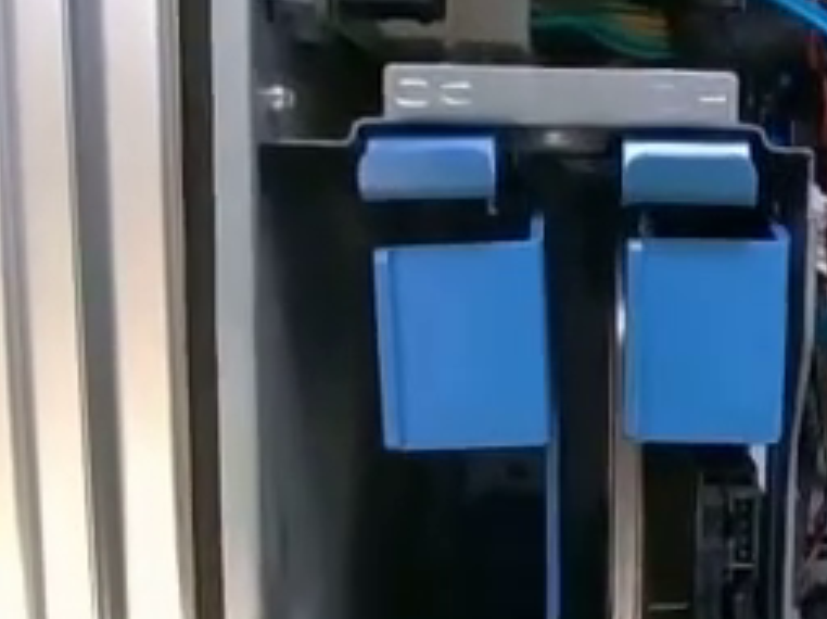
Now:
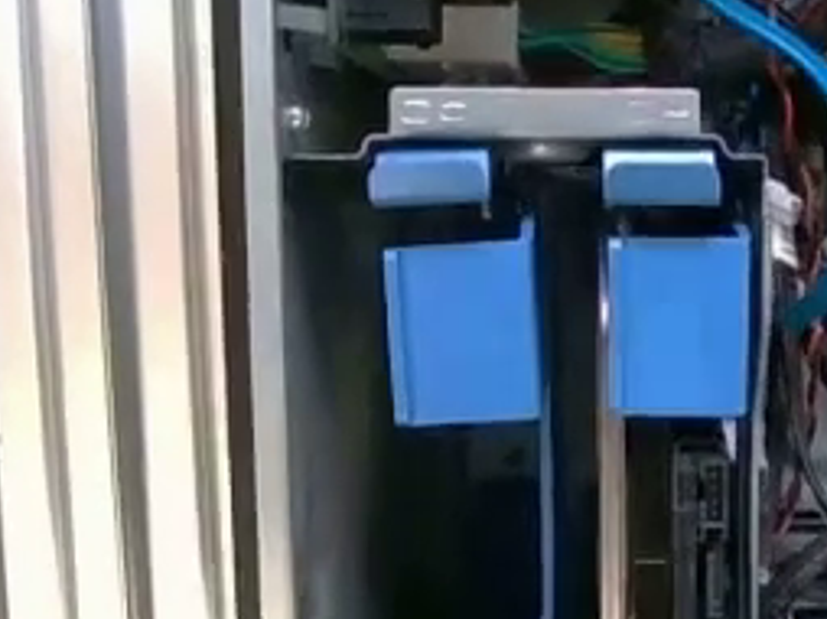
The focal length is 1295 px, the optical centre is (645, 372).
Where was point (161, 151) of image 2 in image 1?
[142, 139]
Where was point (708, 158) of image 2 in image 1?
[742, 150]
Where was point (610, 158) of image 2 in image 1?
[631, 149]
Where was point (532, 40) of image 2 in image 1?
[545, 19]
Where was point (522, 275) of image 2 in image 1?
[531, 280]
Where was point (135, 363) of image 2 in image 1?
[111, 365]
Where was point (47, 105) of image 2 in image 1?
[21, 88]
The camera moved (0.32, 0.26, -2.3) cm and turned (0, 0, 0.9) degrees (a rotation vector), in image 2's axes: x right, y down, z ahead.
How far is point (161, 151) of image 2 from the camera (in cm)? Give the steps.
Same point in image 1: (142, 139)
Lens distortion: small
Without the rotation = (142, 139) rotated by (0, 0, -0.9) degrees = (138, 147)
Parallax in x = 138 - 161 = -23 px
Pixels from centre = 138 - 645 = -507 px
Depth = (focal length * move right - pixels from centre * move ahead) / parallax = (1295 * 0.32 - (-507) * (-2.3)) / (-23) = (414.4 - 1166.1) / (-23) = -751.7 / (-23) = 32.7 cm
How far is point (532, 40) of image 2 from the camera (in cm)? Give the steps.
Same point in image 1: (545, 19)
Lens distortion: small
Without the rotation = (545, 19) rotated by (0, 0, -0.9) degrees = (539, 21)
Parallax in y = 21 - 40 = -19 px
Pixels from centre = 21 - 372 = -351 px
Depth = (focal length * move down - pixels from centre * move ahead) / parallax = (1295 * 0.26 - (-351) * (-2.3)) / (-19) = (336.7 - 807.3) / (-19) = -470.6 / (-19) = 24.8 cm
